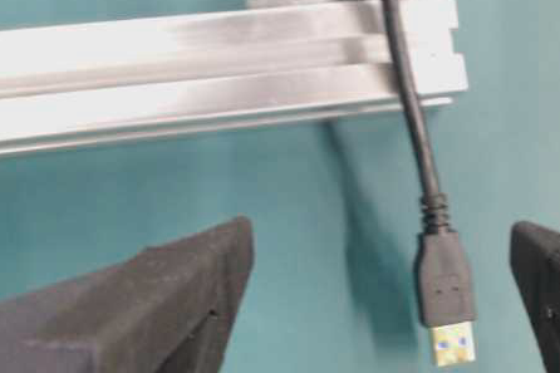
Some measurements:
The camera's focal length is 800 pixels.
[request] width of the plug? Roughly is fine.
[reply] 16 millimeters wide.
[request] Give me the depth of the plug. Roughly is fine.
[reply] The plug sits about 237 millimeters away.
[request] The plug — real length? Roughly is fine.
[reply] About 40 millimeters.
